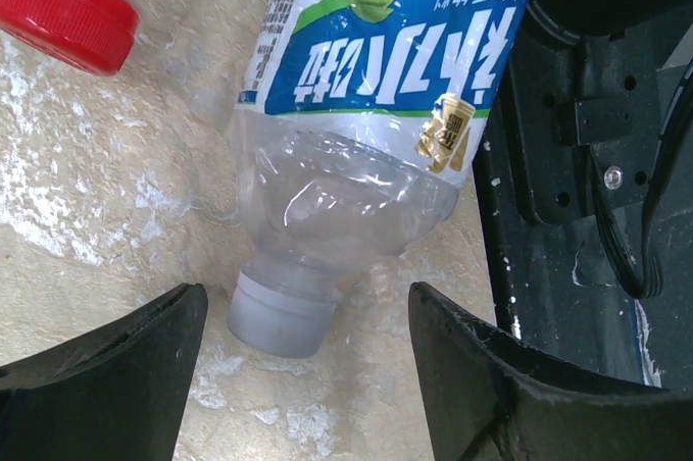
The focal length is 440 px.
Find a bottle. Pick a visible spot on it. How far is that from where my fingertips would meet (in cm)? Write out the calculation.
Where the fingertips would meet: at (305, 291), depth ≈ 14.8 cm
Bottle: at (374, 72), depth ≈ 9.9 cm
Forward = object depth − fingertip depth = 9.9 − 14.8 = -4.9 cm
Right of the fingertips ≈ 1.8 cm
Down from the fingertips ≈ -5.7 cm
Total distance = √(forward² + right² + down²) = √((-4.9)² + 1.8² + (-5.7)²) = 7.7 cm
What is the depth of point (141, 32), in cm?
14.5
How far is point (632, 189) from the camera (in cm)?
18.4
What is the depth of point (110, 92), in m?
0.144
